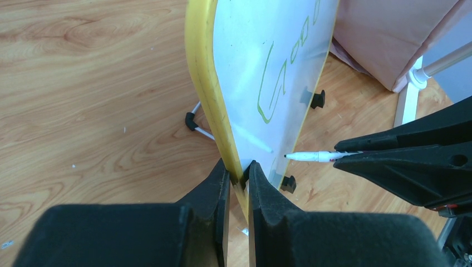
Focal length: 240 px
To line up with the gripper, the marker near (x=321, y=156) should be shifted sideways, as seen in the image, to the left.
Sliding the board near (x=257, y=41) over to the marker near (x=321, y=156) would move it in the image in this vertical direction: down.
Pushing the marker near (x=321, y=156) to the board near (x=257, y=41) moves it, in depth from the camera, closer
